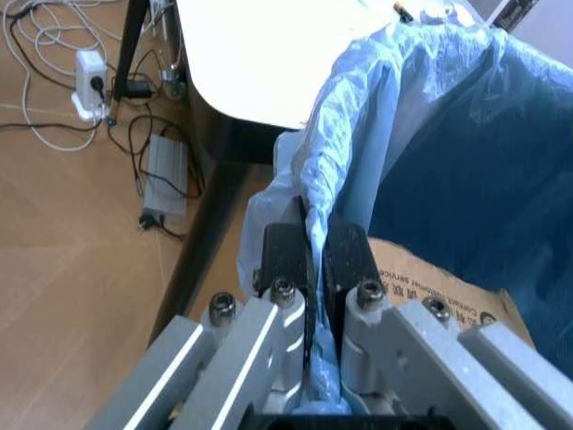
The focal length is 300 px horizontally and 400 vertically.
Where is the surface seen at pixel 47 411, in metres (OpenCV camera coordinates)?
(-0.535, 0.331, 0.666)

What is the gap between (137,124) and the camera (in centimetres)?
112.5

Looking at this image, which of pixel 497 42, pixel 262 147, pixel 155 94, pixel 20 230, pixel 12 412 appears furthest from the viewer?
pixel 155 94

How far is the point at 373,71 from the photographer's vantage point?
15.2 centimetres

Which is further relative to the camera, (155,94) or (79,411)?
(155,94)

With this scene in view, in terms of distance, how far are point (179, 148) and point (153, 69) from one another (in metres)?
0.374

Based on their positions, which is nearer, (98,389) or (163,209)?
(98,389)

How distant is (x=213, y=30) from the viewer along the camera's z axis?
0.726ft

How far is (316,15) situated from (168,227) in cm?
82.3

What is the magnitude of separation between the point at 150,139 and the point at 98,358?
56.9 cm

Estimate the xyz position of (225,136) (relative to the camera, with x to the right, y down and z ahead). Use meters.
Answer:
(-0.044, -0.043, 0.220)

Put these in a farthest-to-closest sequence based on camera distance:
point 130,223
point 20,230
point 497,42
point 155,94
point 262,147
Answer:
1. point 155,94
2. point 130,223
3. point 20,230
4. point 262,147
5. point 497,42

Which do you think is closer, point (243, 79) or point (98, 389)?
point (243, 79)

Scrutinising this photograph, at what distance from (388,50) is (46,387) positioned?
0.877m

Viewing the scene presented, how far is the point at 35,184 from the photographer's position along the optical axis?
0.859 meters

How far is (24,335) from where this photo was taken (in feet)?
2.303

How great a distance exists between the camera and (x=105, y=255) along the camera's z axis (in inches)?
34.16

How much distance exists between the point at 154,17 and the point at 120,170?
0.701 metres

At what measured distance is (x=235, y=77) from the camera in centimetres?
21.1

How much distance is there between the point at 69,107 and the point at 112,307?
57.4 centimetres

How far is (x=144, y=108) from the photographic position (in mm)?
1172

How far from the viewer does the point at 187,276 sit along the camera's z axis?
43.5cm

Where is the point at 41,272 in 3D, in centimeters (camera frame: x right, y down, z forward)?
(-63.9, 11.3, 77.3)
